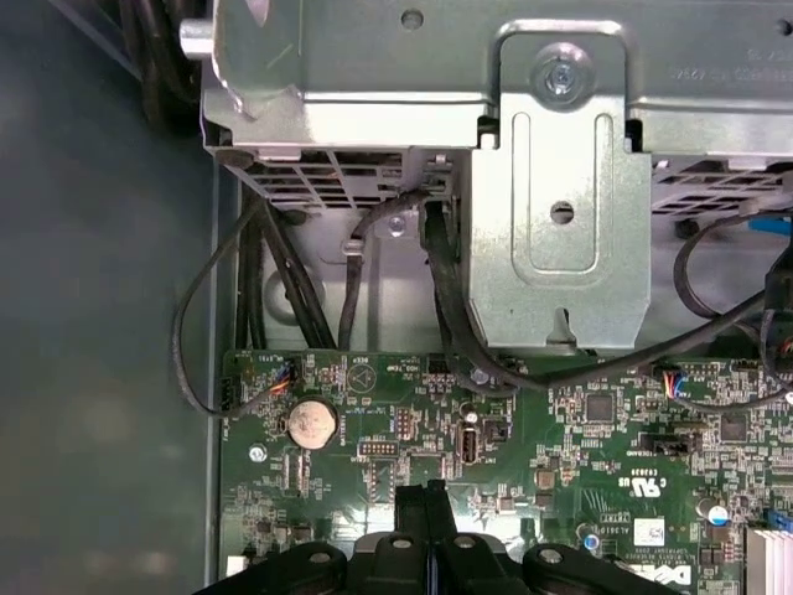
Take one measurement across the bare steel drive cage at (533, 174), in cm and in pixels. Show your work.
True size ≈ 17.3 cm
Edges: (237, 174), (783, 174)
Apparent size = 783 - 237 = 546 px
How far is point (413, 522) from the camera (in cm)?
12.5
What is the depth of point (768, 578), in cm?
20.0
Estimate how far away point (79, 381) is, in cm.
11.7
